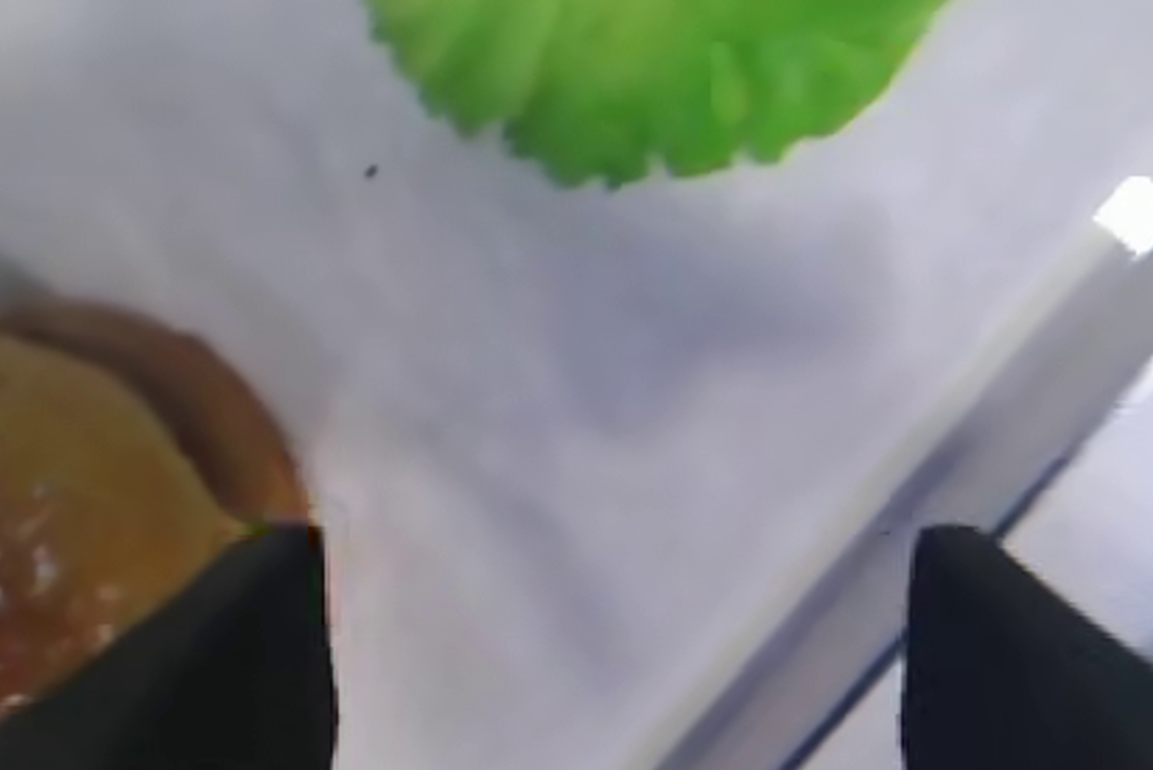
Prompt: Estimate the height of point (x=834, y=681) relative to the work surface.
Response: Its height is 0.0 inches.

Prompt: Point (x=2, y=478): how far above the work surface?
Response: Its height is 2.5 inches.

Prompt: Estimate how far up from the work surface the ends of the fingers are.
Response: I'd estimate 4.8 inches.

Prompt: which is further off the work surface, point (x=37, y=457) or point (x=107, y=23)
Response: Point (x=37, y=457) is higher.

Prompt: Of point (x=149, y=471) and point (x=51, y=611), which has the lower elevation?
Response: It's point (x=149, y=471).

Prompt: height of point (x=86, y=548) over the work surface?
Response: It's 2.5 inches up.

